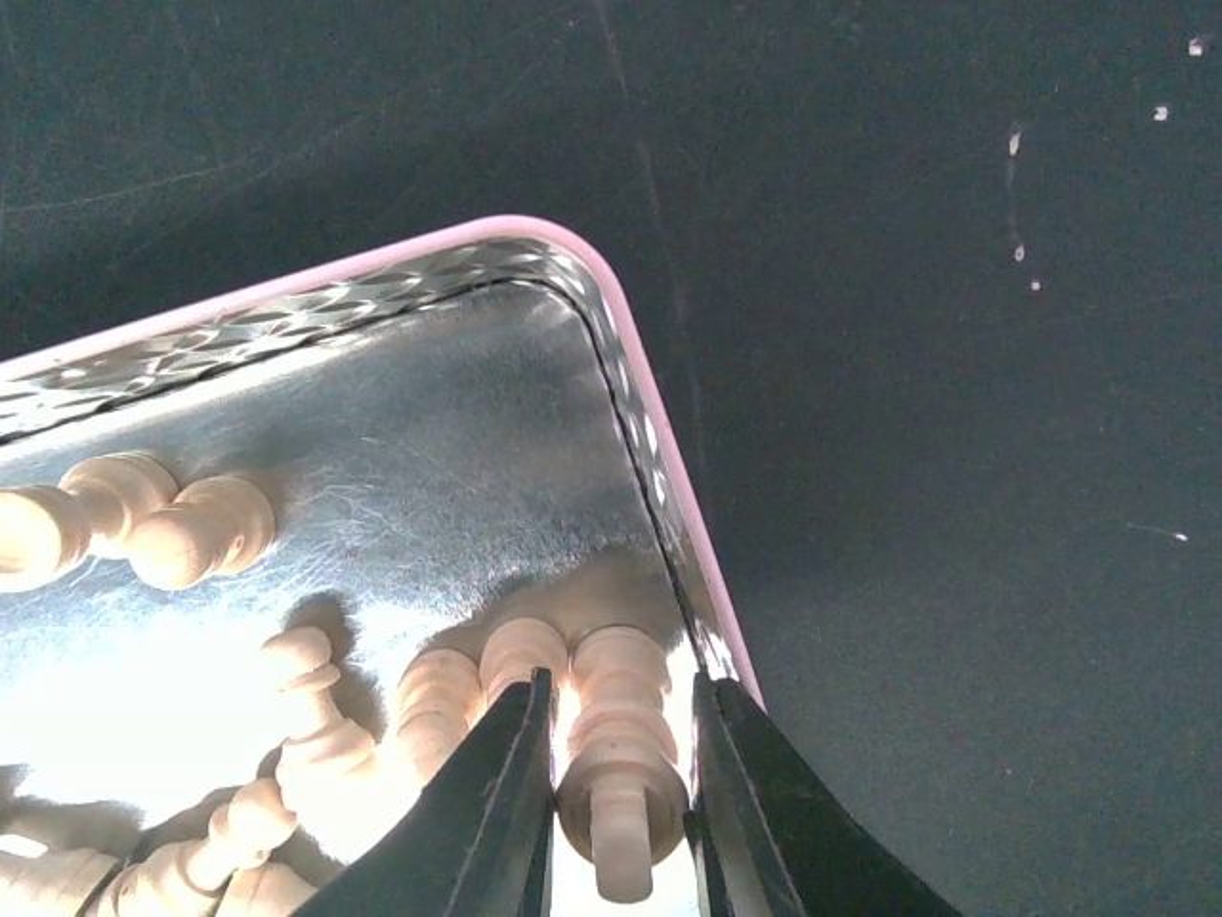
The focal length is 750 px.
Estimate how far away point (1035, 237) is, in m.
0.140
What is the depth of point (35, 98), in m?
0.122
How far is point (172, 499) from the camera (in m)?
0.120
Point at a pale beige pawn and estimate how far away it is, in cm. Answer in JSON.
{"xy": [218, 526], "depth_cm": 11.1}
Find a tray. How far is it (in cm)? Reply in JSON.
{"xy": [440, 402], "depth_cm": 13.1}
